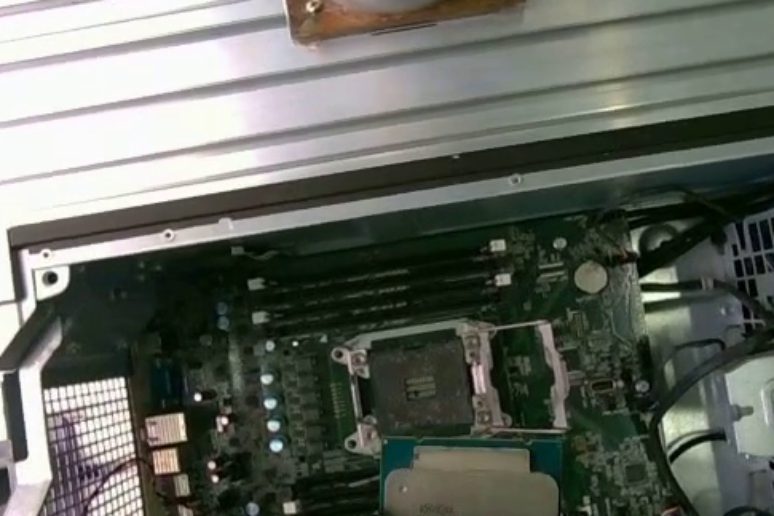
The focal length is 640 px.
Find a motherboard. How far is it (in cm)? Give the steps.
Position in the image: (292, 358)
Opposite edges: (146, 440), (651, 395)
Size in pixels = sqrt((651 - 146)**2 + (440 - 395)**2) = 507 px
Real size ~ 30.1 cm
Distance = focal length * real size / size in pixels = 640 * 30.1 / 507 = 38.0 cm
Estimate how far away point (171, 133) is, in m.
0.426
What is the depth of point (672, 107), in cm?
42.0
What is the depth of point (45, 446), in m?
0.261
